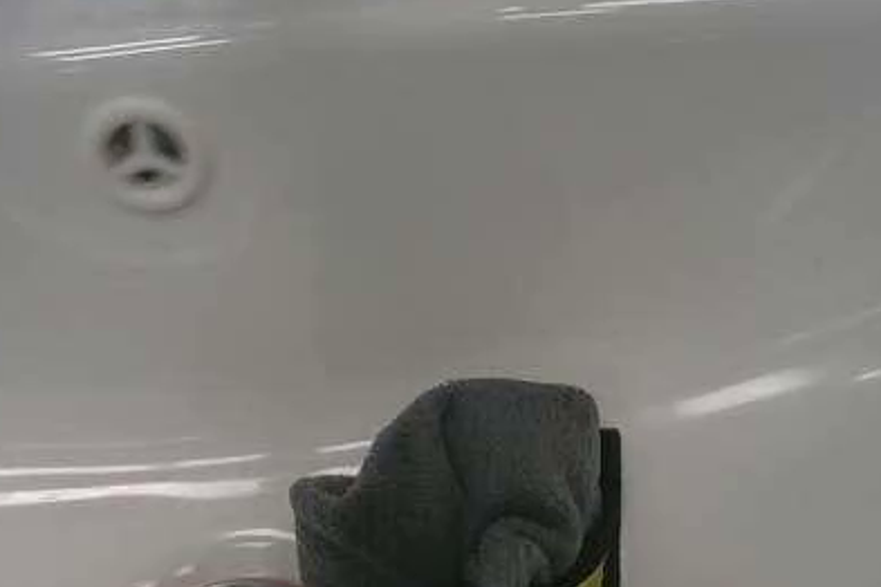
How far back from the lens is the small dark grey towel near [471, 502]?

~18.6 cm.

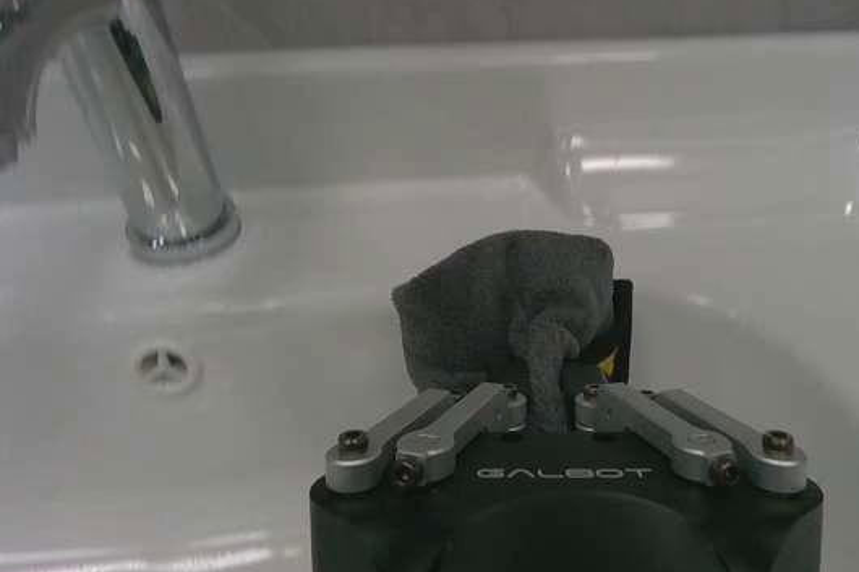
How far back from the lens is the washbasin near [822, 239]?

~31.9 cm.

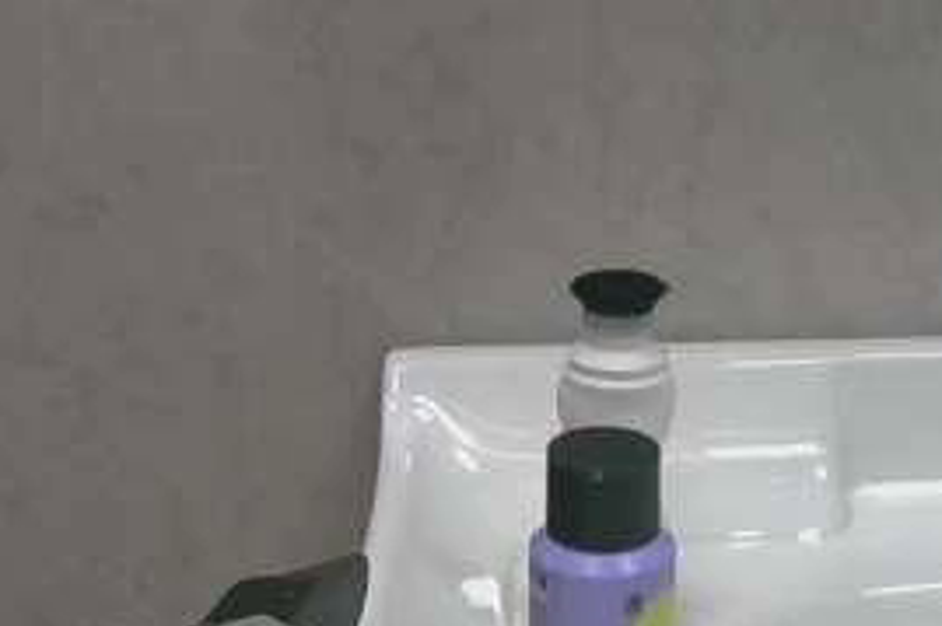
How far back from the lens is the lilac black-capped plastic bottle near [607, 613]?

~40.4 cm.

